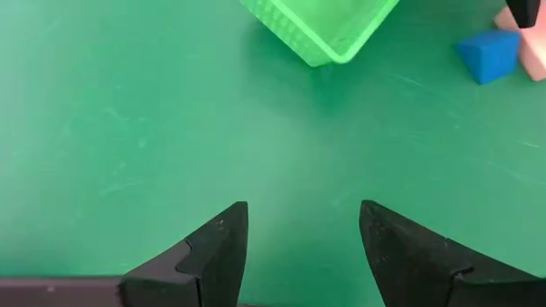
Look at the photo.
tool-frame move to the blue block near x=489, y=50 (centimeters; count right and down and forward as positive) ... [13.9, -6.2, 12.5]
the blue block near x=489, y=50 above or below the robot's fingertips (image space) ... above
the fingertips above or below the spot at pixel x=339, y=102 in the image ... below
